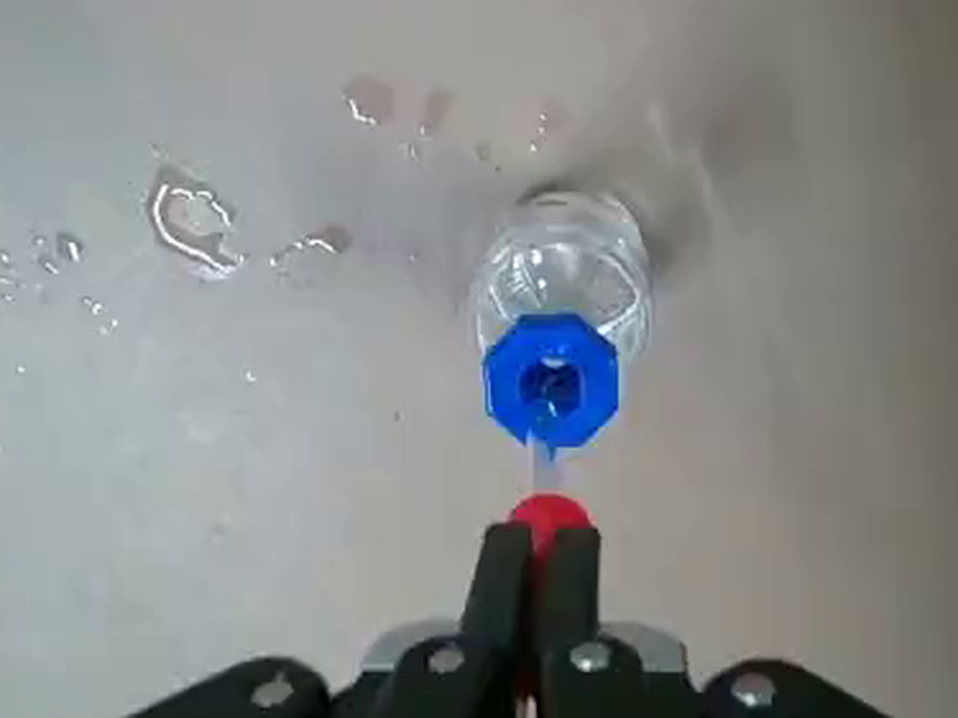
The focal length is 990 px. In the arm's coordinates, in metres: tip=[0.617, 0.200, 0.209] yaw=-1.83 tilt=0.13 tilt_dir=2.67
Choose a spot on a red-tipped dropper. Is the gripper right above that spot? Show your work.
Red-tipped dropper: pixel (553, 514)
Where the gripper would land: (579, 346)
Error right in the picture ≈ 0.002 m
Error up in the picture ≈ 0.012 m, after correcting for the viewing angle (in raw pixels, the point is below the landing spot)
Picture right, in the arm's axes = (cos(yaw), sin(yaw)) = (cos(-1.83), sin(-1.83)) = (-0.256, -0.967)
Picture up, in the arm's axes = (-sin(yaw), cos(yaw)) = (0.967, -0.256)
Move = error right * picture right + error up * picture up = 0.002 * (-0.256, -0.967) + 0.012 * (0.967, -0.256) = (0.011, -0.005) m
New position = tip + move = (0.617, 0.200) + (0.011, -0.005) = (0.628, 0.195) m
Length of the move = sqrt(0.011^2 + (-0.005)^2) = 0.012 m
Lined up (within 0.02 m)? 0.012 < 0.02, so yes
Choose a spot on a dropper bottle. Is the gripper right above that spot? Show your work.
Dropper bottle: pixel (568, 279)
Where the gripper would land: (579, 346)
Error right in the picture ≈ -0.005 m
Error up in the picture ≈ 0.007 m
Picture right, in the arm's axes = (cos(yaw), sin(yaw)) = (cos(-1.83), sin(-1.83)) = (-0.256, -0.967)
Picture up, in the arm's axes = (-sin(yaw), cos(yaw)) = (0.967, -0.256)
Move = error right * picture right + error up * picture up = -0.005 * (-0.256, -0.967) + 0.007 * (0.967, -0.256) = (0.008, 0.003) m
New position = tip + move = (0.617, 0.200) + (0.008, 0.003) = (0.625, 0.203) m
Length of the move = sqrt(0.008^2 + 0.003^2) = 0.009 m
Lined up (within 0.02 m)? 0.009 < 0.02, so yes
